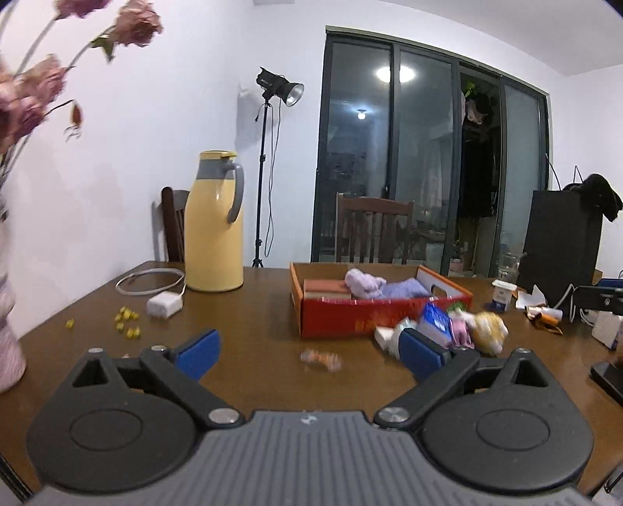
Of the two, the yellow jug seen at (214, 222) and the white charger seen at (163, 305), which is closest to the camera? The white charger
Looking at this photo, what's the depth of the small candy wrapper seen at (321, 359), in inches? About 15.3 inches
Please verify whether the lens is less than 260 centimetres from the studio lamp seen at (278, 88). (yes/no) Yes
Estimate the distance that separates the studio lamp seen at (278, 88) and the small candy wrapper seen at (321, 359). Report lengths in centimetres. About 180.4 centimetres
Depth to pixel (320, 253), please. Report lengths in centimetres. About 236.9 centimetres
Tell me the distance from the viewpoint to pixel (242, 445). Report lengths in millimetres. About 50 millimetres
